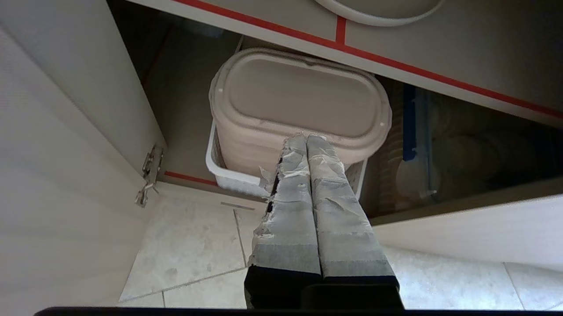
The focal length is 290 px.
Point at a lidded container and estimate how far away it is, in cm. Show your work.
Location: (299, 91)
Endpoints: (213, 117), (387, 97)
Size in pixels = √((387 - 213)² + (117 - 97)²) = 175 px
Physical size ≈ 22.7 cm
Distance = focal length × physical size / size in pixels = 290 × 22.7 / 175 = 37.6 cm
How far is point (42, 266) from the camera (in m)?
0.256
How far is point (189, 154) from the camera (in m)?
0.613
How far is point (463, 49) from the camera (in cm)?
30.8
